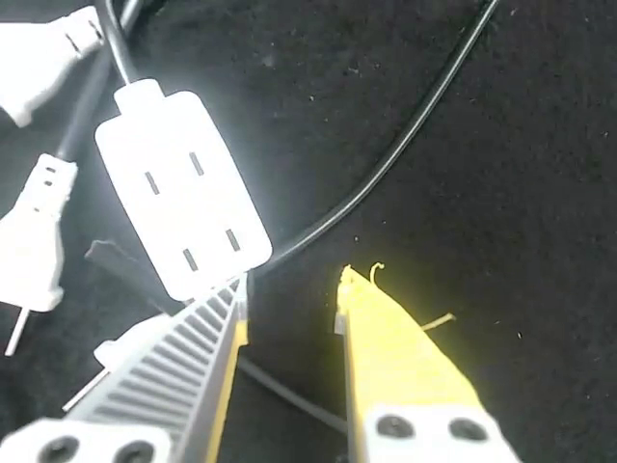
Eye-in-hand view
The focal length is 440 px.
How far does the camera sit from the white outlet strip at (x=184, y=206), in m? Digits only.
0.110
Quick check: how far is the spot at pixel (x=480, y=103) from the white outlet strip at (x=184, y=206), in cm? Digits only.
10.5
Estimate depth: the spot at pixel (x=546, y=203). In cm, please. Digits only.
15.6
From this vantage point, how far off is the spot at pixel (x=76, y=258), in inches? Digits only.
4.9
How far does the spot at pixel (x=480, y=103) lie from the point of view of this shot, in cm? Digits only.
14.9
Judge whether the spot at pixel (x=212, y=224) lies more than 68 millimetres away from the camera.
Yes
